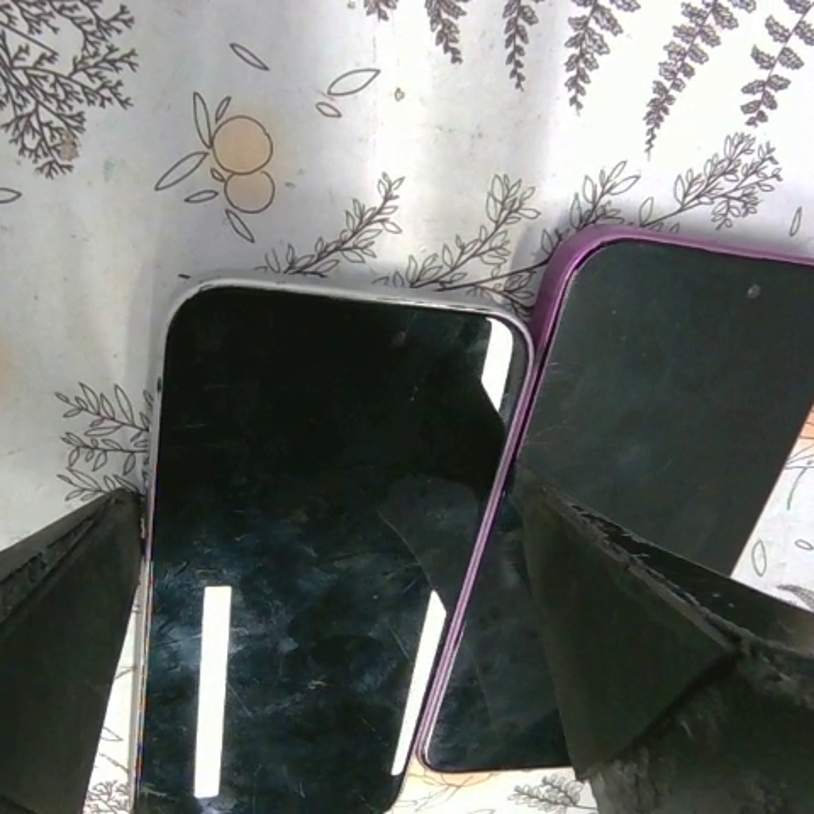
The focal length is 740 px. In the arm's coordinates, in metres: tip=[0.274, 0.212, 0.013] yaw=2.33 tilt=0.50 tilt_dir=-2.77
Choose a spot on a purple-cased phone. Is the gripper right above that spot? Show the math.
Purple-cased phone: at (575, 250)
Going straight down, the gripper lands at: (331, 503)
Error right in the picture ~ 0.048 m
Error up in the picture ~ 0.049 m
Picture right, in the arm's axes = (cos(yaw), sin(yaw)) = (cos(2.33), sin(2.33)) = (-0.688, 0.725)
Picture up, in the arm's axes = (-sin(yaw), cos(yaw)) = (-0.725, -0.688)
Move = error right * picture right + error up * picture up = 0.048 * (-0.688, 0.725) + 0.049 * (-0.725, -0.688) = (-0.069, 0.001) m
Goal = tip + move = (0.274, 0.212) + (-0.069, 0.001) = (0.205, 0.213) m
Distance to move = sqrt((-0.069)**2 + 0.001**2) = 0.069 m
Lined up (within 0.02 m)? 0.069 >= 0.02, so no
